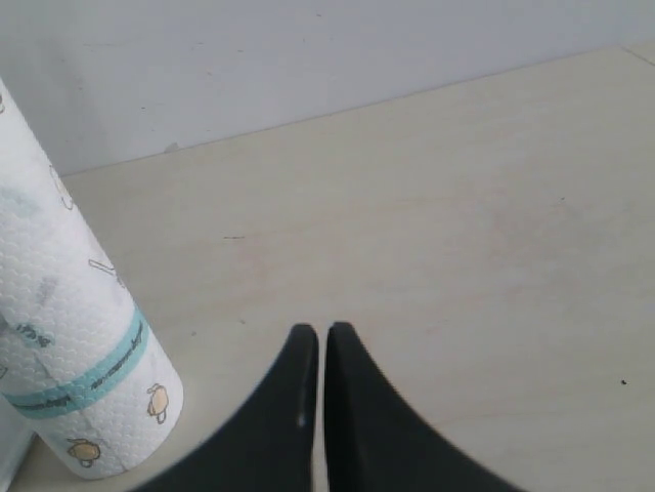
To point the jaws dead-on at the paper towel roll, how much should they move horizontally and vertically in the gripper frame (inches)? Number only. Count right and up as positive. (-4.9, -3.8)
